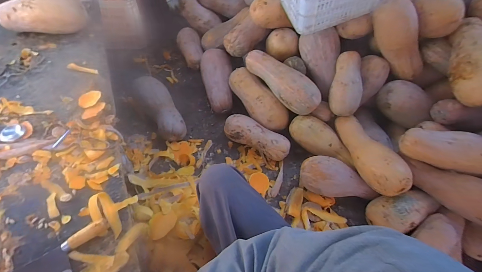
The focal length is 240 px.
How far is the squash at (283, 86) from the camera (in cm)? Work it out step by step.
Edges: (252, 50), (315, 109)
Physical span ≈ 38.3 cm
Span in pixels = sqrt((315 - 252)^2 + (109 - 50)^2) = 86 px
Distance from the camera = focal length * physical span / span in pixels = 240 * 38.3 / 86 = 106.9 cm
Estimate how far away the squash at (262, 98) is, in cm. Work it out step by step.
Edges: (232, 71), (284, 129)
Physical span ≈ 36.2 cm
Span in pixels = sqrt((284 - 232)^2 + (129 - 71)^2) = 78 px
Distance from the camera = focal length * physical span / span in pixels = 240 * 36.2 / 78 = 111.4 cm
